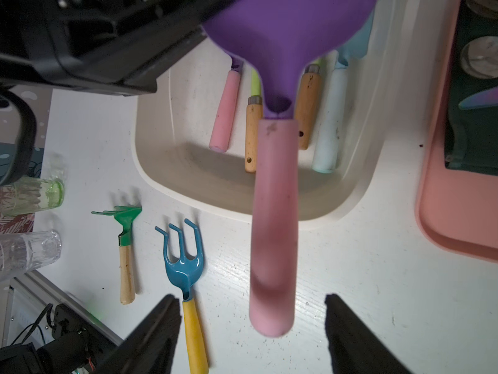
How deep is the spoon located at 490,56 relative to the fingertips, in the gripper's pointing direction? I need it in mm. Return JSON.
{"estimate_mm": 150}
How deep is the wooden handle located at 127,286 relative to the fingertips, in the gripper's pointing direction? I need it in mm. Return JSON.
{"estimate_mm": 180}
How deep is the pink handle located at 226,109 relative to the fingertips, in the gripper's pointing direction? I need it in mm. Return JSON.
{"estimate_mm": 234}
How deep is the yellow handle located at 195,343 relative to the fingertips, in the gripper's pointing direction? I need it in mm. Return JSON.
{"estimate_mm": 113}
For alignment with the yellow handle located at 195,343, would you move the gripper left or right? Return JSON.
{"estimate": "left"}
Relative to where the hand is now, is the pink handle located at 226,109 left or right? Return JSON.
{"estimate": "left"}
